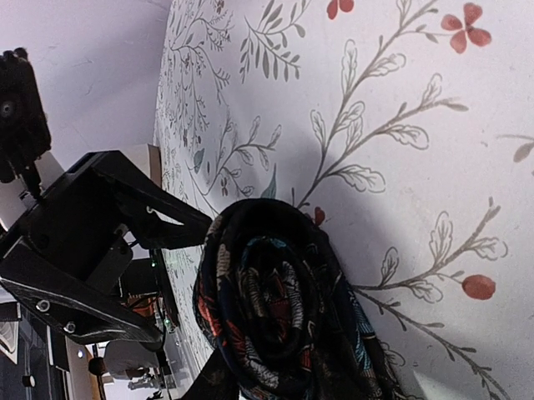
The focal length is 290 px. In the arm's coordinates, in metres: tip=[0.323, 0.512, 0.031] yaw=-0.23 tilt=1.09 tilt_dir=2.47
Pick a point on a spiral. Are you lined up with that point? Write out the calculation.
Spiral: at (284, 308)
Where the gripper would land if it went straight down: (311, 329)
Offset right in the picture ≈ 0.014 m (measured parallel to the ground, though from here the point appears left of the landing spot)
Offset up in the picture ≈ 0.021 m
Picture right, in the arm's axes = (cos(yaw), sin(yaw)) = (cos(-0.23), sin(-0.23)) = (0.974, -0.228)
Picture up, in the arm's axes = (-sin(yaw), cos(yaw)) = (0.228, 0.974)
Move = offset right × picture right + offset up × picture up = 0.014 × (0.974, -0.228) + 0.021 × (0.228, 0.974) = (0.018, 0.017) m
Target = tip + move = (0.323, 0.512) + (0.018, 0.017) = (0.341, 0.529) m
Distance to move = √(0.018² + 0.017²) = 0.025 m
Lined up (within 0.02 m)? 0.025 ≥ 0.02, so no
